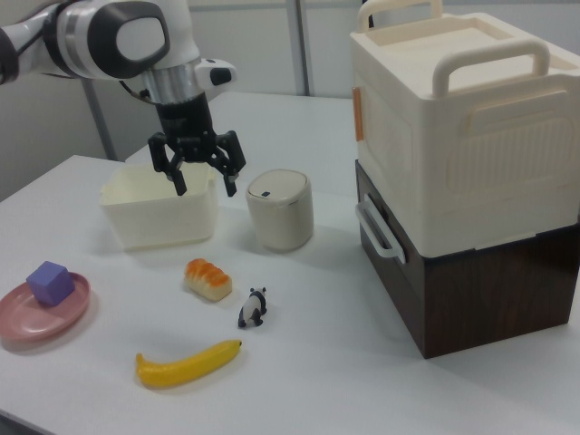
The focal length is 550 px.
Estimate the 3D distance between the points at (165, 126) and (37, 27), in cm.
20.4
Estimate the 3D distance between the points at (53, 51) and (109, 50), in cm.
9.4
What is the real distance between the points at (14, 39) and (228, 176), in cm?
33.5
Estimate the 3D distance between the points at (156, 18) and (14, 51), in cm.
17.7
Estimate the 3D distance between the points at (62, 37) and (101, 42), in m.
0.063
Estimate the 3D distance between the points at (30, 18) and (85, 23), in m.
0.115
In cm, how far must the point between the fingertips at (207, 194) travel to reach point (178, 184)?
4.8
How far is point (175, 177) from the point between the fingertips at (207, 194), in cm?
5.7
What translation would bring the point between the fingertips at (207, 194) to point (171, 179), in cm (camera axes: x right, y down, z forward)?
-5.7, -2.3, -0.1
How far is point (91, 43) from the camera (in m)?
0.642
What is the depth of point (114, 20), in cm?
64.3
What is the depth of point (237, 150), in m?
0.826
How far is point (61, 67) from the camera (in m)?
0.707
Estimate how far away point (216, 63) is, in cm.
77.9
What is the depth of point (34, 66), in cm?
70.2
